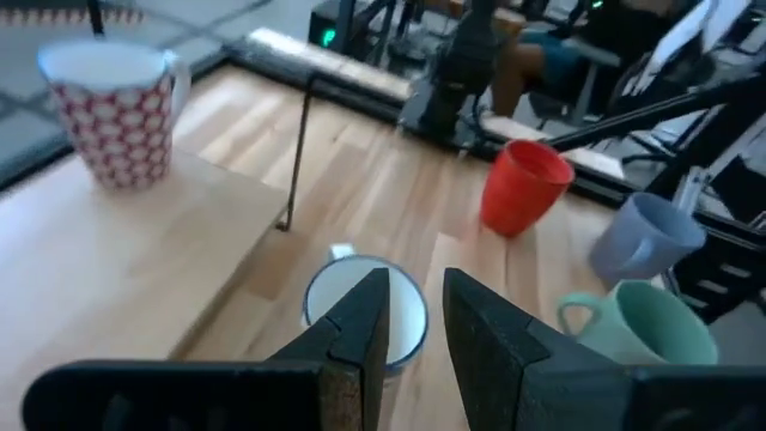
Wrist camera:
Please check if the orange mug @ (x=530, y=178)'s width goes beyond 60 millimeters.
Yes.
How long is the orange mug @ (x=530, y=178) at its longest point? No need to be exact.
Approx. 124 millimeters.
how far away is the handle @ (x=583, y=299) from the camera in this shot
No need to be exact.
Approx. 348 millimeters.
